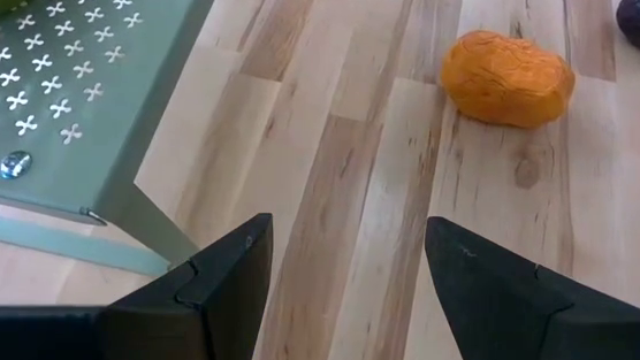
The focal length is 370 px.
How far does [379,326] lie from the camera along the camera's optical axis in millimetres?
235

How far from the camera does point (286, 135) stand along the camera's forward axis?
0.288m

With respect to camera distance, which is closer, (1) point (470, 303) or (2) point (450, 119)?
(1) point (470, 303)

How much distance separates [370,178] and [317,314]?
10.1 centimetres

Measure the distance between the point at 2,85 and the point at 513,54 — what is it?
28.1 centimetres

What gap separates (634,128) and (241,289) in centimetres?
34.4

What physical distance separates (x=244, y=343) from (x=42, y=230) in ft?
0.822

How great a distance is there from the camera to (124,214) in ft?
0.406

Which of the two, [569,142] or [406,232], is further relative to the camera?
[569,142]

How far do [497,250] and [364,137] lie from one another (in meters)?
0.210

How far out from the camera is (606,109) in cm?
29.7

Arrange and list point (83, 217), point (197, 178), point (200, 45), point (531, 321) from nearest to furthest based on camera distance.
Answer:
1. point (531, 321)
2. point (83, 217)
3. point (197, 178)
4. point (200, 45)

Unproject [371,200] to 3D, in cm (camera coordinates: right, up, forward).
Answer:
(3.6, -1.5, 26.7)

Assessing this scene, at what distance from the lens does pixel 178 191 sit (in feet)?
0.885

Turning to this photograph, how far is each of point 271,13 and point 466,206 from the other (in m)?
0.238

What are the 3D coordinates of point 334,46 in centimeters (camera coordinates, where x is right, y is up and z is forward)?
(1.2, 11.6, 32.2)

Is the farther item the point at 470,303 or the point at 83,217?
the point at 83,217

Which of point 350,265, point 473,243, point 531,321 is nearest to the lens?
point 531,321

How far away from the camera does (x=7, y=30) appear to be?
0.426 ft

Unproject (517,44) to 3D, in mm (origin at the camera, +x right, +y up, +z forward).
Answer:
(139, 96, 261)

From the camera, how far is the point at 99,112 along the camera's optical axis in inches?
4.62

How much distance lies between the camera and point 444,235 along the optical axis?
0.093 m

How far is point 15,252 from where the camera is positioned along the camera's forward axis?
252 mm
